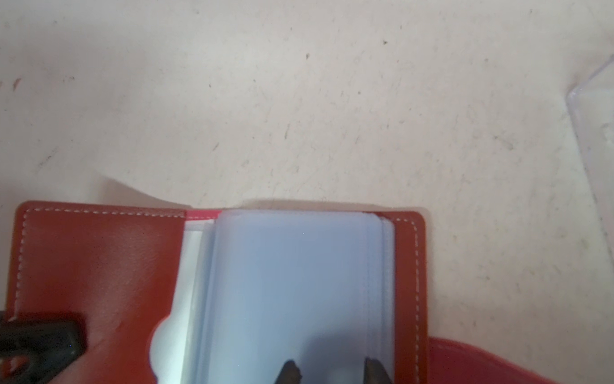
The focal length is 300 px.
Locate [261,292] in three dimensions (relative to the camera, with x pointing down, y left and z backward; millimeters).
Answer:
(34, 16, -108)

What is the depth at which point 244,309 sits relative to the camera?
10.8cm

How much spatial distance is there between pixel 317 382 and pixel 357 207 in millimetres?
60

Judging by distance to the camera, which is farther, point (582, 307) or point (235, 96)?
point (235, 96)

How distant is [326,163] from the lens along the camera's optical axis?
0.417 feet

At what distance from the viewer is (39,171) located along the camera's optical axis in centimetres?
16.7

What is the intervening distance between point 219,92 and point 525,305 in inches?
5.97

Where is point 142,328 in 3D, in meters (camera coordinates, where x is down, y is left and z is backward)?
(0.050, 0.063, -0.120)

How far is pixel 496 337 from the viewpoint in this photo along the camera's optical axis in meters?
0.095

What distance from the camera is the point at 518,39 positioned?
4.75 inches

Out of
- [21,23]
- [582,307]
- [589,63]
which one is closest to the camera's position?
[582,307]

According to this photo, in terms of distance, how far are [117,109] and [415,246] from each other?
15.8 centimetres

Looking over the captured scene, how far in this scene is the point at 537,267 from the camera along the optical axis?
97 mm

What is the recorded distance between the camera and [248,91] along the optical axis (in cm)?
14.7

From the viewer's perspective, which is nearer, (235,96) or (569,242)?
(569,242)

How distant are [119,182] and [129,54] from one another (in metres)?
0.069

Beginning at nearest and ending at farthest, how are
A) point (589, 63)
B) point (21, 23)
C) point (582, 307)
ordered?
point (582, 307)
point (589, 63)
point (21, 23)

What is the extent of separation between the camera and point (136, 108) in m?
0.161

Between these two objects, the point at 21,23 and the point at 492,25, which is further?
the point at 21,23

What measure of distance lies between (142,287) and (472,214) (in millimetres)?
130

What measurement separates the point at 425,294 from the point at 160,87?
0.504ft

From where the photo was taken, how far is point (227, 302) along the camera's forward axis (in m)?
0.110

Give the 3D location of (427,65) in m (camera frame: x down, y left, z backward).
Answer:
(-0.051, -0.052, -0.128)
